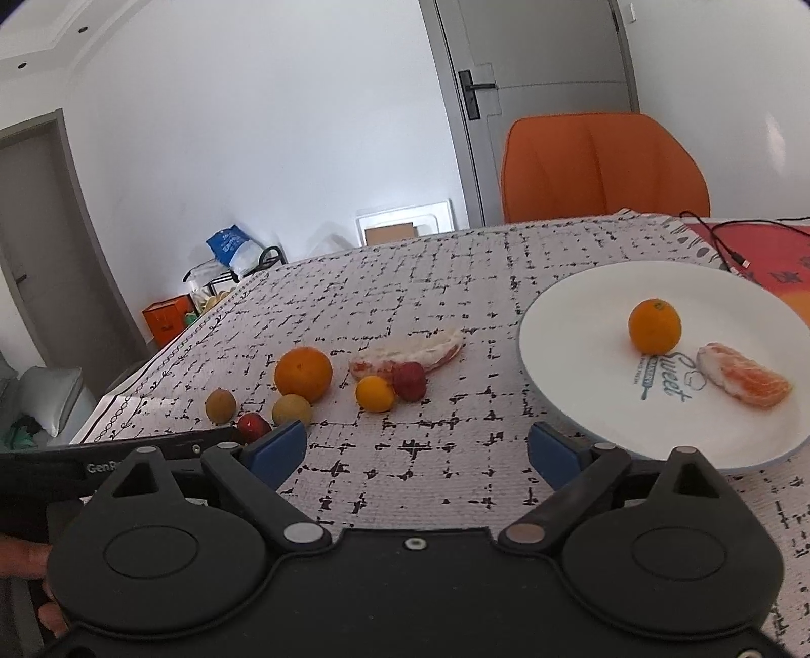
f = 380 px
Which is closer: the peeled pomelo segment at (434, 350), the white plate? white plate
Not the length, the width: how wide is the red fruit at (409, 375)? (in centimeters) 2
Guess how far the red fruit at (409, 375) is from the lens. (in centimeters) 24
